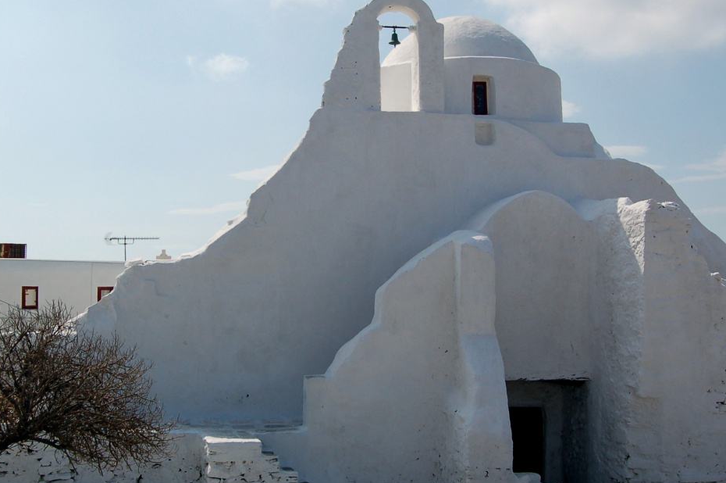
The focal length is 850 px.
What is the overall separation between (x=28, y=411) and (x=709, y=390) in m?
8.30

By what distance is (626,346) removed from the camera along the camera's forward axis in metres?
11.2

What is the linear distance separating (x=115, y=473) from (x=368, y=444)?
310 centimetres

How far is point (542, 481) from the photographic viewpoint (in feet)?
41.8

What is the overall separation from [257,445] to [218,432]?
0.98m

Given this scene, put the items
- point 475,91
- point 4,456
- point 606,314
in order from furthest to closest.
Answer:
point 475,91
point 606,314
point 4,456

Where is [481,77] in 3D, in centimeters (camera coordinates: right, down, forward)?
(200, -277, 1449)

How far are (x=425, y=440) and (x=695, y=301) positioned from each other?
12.8 ft

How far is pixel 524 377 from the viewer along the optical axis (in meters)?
11.9

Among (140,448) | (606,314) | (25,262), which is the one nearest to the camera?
(140,448)

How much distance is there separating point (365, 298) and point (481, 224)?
2020 millimetres

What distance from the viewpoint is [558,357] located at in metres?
12.0

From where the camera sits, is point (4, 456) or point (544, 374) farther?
point (544, 374)

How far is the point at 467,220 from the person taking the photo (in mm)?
12930

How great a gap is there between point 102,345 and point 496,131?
676 centimetres

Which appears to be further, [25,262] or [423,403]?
[25,262]

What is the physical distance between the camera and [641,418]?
10.9 m

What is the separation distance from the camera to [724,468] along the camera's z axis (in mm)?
11084

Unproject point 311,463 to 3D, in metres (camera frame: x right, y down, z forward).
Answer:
(-0.64, 2.77, 10.63)

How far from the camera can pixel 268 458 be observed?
991 centimetres

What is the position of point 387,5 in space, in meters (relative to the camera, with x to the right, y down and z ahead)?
(0.38, -3.68, 13.27)

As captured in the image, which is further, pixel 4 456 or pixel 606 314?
pixel 606 314

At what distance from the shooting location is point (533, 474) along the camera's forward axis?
10043mm
